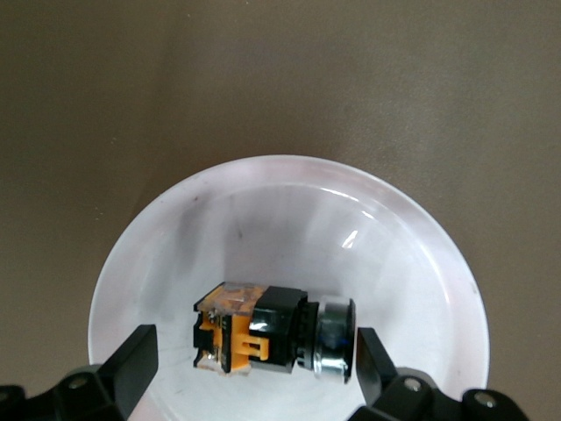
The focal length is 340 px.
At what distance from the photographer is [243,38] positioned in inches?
6.28

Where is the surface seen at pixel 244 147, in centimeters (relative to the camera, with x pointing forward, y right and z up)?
(16.6, -1.8, 3.1)

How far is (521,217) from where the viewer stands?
0.161 meters

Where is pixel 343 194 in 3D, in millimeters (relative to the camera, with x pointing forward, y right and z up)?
(161, 29, 8)

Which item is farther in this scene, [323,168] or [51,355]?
[51,355]

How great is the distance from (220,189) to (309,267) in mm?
58

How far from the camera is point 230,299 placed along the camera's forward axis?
0.154 meters

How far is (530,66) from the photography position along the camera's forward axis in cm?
15.3

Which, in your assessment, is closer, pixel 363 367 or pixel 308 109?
pixel 363 367

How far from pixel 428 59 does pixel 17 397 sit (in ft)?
0.656

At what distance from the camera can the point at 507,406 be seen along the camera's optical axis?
0.094m

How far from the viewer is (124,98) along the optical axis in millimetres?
167

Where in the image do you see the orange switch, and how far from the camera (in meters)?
[267, 337], 0.138 meters

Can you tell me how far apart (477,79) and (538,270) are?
9.7 centimetres

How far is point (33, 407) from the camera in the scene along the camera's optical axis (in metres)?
0.102

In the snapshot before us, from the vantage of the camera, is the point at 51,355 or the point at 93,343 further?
the point at 51,355

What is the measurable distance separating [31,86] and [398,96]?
18.1 centimetres

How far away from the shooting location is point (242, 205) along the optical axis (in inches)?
6.57
